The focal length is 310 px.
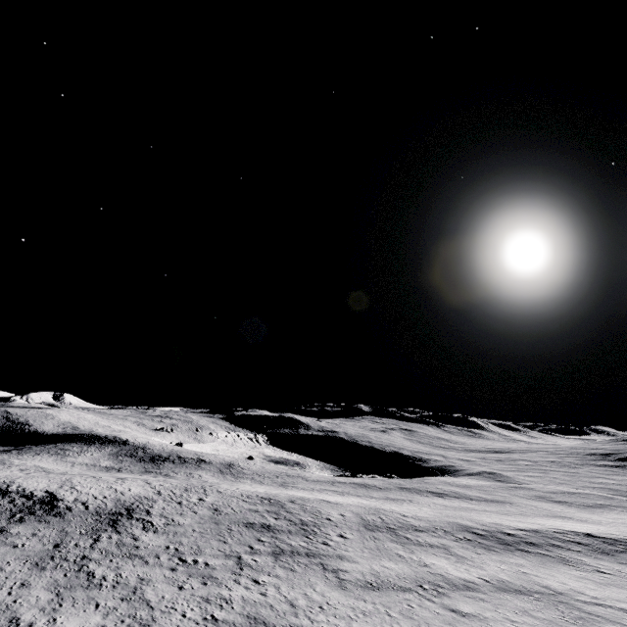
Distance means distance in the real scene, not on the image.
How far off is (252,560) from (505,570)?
2096 cm

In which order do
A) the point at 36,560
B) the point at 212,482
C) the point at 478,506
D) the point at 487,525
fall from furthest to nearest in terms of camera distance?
1. the point at 212,482
2. the point at 478,506
3. the point at 487,525
4. the point at 36,560

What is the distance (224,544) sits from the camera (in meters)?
28.2

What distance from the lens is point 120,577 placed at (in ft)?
70.2

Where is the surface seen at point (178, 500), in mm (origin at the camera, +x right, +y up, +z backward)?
(-17040, -23608, -39656)

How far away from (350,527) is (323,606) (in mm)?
18032

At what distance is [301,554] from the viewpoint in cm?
2720

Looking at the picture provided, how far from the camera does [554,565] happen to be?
2789 centimetres

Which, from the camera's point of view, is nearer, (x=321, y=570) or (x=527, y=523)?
(x=321, y=570)

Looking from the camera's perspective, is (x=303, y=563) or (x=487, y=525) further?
(x=487, y=525)

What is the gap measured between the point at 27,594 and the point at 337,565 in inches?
801

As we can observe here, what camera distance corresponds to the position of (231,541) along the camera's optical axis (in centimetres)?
2906

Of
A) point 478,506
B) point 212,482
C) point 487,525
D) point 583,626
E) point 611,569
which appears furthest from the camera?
point 212,482

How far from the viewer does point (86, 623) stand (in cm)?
1634

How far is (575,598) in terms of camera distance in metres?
21.4

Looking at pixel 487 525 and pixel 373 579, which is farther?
pixel 487 525

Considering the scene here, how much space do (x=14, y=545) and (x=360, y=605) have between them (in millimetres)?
27606

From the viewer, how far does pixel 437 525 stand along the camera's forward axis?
38.1 metres

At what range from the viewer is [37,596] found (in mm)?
18672

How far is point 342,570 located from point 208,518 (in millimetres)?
17400

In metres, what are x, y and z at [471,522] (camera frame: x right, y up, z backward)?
(20.46, -27.04, -40.53)

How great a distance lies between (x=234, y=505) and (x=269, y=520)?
683cm

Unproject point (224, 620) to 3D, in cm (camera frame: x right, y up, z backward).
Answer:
(-480, -1664, -1698)
